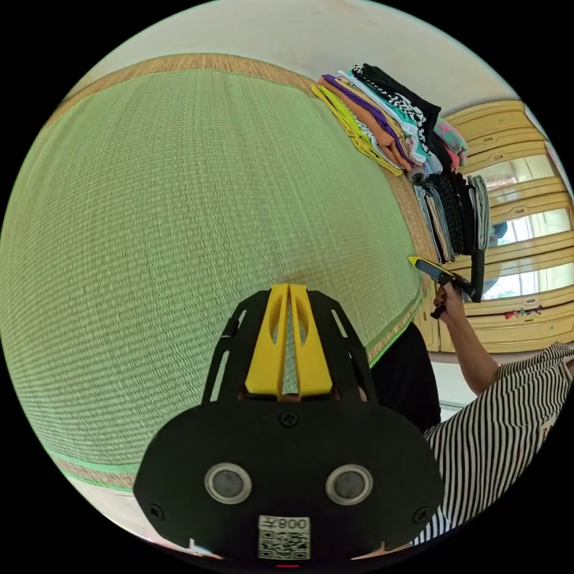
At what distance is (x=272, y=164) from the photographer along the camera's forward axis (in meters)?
0.209

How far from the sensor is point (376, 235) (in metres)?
0.343

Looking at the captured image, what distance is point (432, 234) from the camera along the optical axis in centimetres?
65.9

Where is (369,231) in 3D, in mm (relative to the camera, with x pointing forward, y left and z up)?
(329, -171, 132)

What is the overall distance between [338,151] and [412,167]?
563 mm

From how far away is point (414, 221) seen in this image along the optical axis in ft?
1.791

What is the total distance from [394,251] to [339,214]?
0.695ft

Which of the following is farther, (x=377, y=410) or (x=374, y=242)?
(x=374, y=242)

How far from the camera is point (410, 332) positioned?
0.351 m

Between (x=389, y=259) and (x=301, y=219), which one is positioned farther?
(x=389, y=259)

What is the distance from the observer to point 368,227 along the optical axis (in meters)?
0.328

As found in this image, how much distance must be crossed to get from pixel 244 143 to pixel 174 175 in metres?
0.120

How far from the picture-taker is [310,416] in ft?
0.157

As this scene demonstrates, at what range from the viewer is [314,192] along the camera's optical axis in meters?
0.252

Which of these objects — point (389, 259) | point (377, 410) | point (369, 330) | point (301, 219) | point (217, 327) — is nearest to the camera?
point (377, 410)

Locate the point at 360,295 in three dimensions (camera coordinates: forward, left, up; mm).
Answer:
(283, -124, -4)

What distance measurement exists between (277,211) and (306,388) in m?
0.205

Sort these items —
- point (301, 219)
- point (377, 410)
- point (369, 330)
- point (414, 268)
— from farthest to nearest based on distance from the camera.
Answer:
1. point (414, 268)
2. point (369, 330)
3. point (301, 219)
4. point (377, 410)

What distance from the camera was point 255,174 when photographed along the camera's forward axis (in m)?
0.192

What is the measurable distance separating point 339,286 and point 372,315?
0.101 m

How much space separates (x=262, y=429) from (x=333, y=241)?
26.4 cm

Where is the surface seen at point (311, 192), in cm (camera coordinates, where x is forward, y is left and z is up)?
(24.8, -3.5, 16.4)
